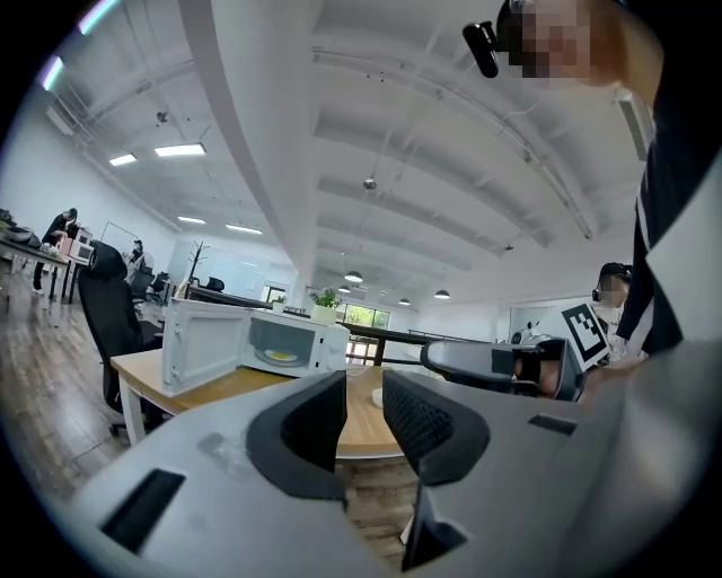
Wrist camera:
the plate at [279, 358] depth - 0.69 m
nearest to cam (the surface at [401, 259]|the surface at [367, 417]) - the surface at [367, 417]
distance the surface at [493, 260] to the plate at [279, 358] - 5.98 m
larger camera distance the surface at [475, 219] or the surface at [388, 246] - the surface at [388, 246]
real distance the surface at [388, 246] to the surface at [475, 219] - 2.36 m
